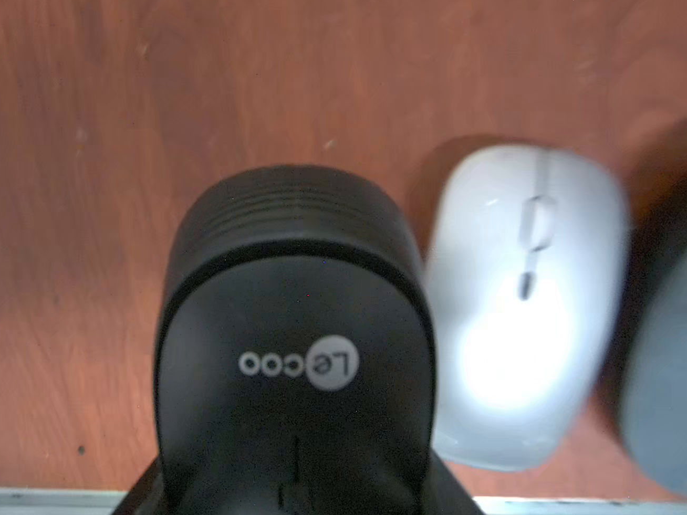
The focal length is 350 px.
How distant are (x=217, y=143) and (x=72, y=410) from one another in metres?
0.15

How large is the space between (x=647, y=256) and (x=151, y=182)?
7.35 inches

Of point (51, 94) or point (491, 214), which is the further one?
point (51, 94)

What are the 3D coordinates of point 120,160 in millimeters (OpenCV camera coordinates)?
(-100, -40, 144)

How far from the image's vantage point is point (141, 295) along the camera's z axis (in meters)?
0.15

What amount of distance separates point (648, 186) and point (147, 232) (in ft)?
0.63

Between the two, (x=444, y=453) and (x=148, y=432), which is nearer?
(x=444, y=453)

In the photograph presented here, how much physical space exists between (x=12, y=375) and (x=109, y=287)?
8.1cm

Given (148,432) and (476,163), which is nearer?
(476,163)

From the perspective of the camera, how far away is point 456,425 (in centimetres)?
13.2

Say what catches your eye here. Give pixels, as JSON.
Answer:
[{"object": "carried black mouse", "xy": [291, 340]}]

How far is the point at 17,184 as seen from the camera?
150 mm

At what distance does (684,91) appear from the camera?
129mm

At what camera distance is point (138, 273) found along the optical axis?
15.2 centimetres

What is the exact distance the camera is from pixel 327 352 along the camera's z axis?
0.06 metres

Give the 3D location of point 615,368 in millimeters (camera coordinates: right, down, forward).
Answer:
(98, 38, 146)

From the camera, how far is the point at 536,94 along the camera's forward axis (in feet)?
0.43

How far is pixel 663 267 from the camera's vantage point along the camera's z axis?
0.400ft
